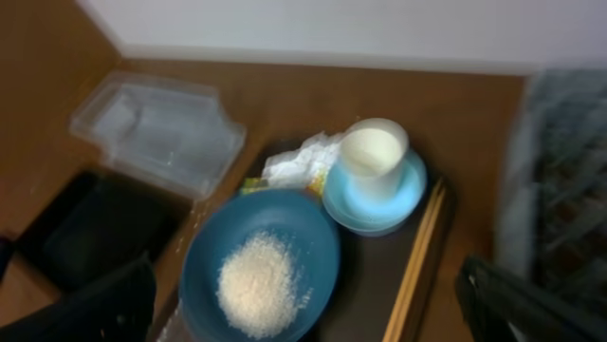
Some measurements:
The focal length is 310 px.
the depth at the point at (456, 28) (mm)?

About 461 millimeters.

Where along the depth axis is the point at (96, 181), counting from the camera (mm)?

About 611 millimeters.

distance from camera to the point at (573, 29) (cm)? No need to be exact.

About 40 centimeters.

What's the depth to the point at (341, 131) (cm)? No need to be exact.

About 50 centimeters.

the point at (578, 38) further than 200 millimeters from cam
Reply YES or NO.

YES.

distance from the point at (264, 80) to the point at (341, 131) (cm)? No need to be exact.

About 24 centimeters.

